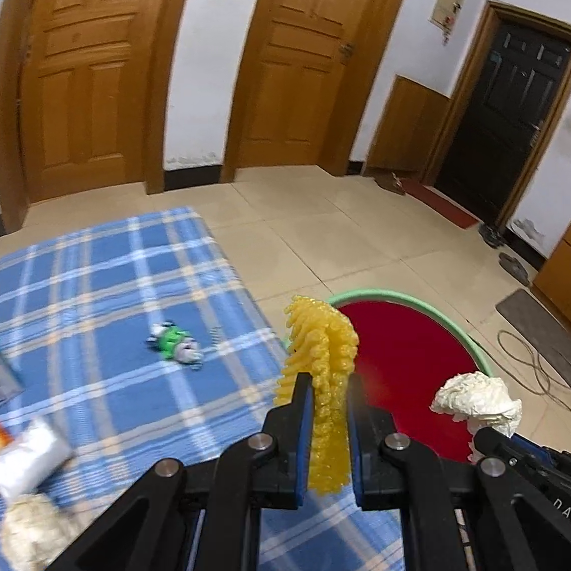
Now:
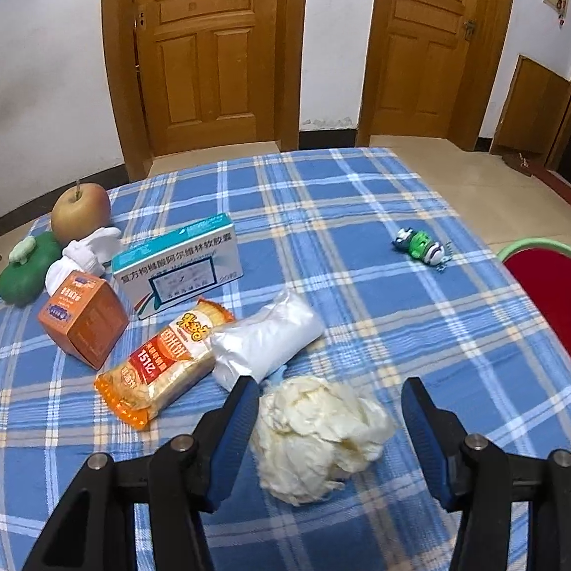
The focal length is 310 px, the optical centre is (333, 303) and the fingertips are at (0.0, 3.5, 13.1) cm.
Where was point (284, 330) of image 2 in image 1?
[30, 458]
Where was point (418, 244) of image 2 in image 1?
[166, 343]
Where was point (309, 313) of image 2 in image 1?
[52, 438]
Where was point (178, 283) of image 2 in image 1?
out of view
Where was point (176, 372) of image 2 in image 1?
out of view
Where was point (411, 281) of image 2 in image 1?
[161, 386]
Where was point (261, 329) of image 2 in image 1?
[13, 457]
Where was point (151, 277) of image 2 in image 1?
out of view
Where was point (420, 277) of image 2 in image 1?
[171, 380]
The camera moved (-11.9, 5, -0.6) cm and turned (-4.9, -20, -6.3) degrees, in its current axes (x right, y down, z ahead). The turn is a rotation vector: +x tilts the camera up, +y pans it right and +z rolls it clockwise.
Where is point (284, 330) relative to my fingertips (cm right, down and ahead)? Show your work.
Match in image 1: (30, 458)
Lens distortion: too large to triangulate
Estimated depth: about 16.7 cm
Right of the camera = (x - centre x) * depth / focal length = (284 - 333) * 16.7 / 310 = -2.6 cm
Down from the camera = (y - centre y) * depth / focal length = (330 - 303) * 16.7 / 310 = 1.5 cm
From the fingertips = (right, down, depth) - fingertips = (-2.6, 1.5, 16.7) - (0.0, 3.5, 13.1) = (-2.6, -2.0, 3.6) cm
Between the fingers? no
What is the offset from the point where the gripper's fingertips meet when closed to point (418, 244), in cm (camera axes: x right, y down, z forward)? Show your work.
Match in image 1: (166, 343)
Lens distortion: too large to triangulate
Estimated depth: about 24.8 cm
Right of the camera: about 7.1 cm
Down from the camera: about -4.9 cm
From the fingertips = (right, down, depth) - fingertips = (7.1, -4.9, 24.8) - (0.0, 3.5, 13.1) = (7.1, -8.4, 11.7) cm
Between the fingers? no
